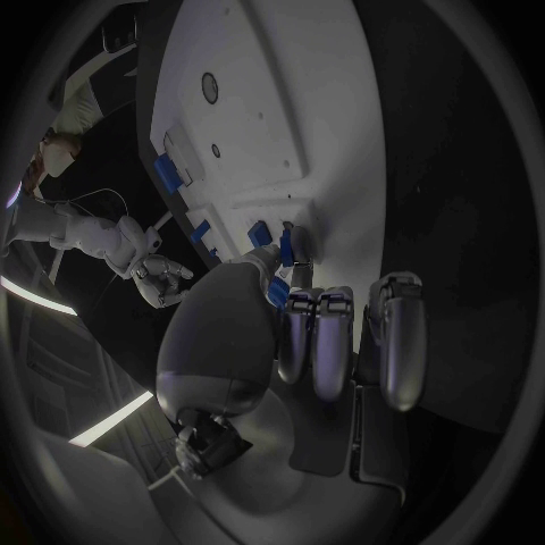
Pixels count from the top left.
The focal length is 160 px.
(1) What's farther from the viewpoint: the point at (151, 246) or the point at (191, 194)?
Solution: the point at (151, 246)
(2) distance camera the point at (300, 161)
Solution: 3.5 in
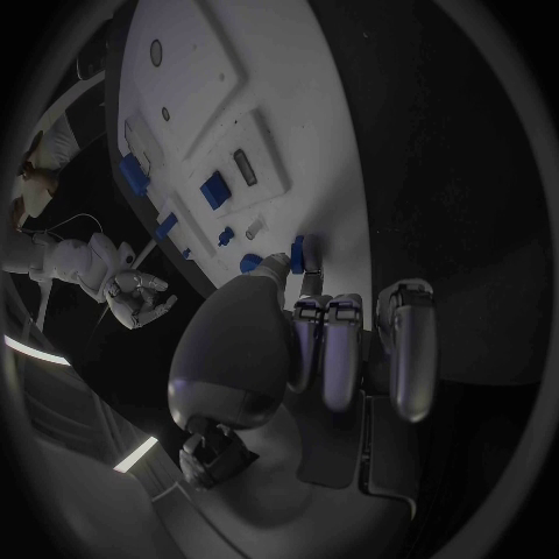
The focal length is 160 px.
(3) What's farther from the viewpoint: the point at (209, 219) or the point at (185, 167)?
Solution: the point at (209, 219)
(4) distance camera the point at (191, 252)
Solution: 11.2 in
